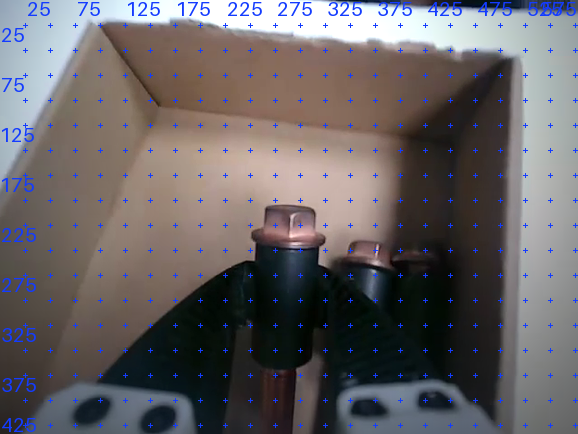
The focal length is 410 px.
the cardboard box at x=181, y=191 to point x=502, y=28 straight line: 18.3 cm
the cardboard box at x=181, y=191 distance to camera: 19.9 cm
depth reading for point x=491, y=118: 15.1 cm
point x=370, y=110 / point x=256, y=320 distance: 10.9 cm
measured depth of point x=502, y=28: 20.9 cm
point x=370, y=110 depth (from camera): 18.6 cm
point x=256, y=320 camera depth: 13.3 cm
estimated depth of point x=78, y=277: 18.4 cm
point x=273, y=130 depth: 20.8 cm
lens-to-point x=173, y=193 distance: 19.9 cm
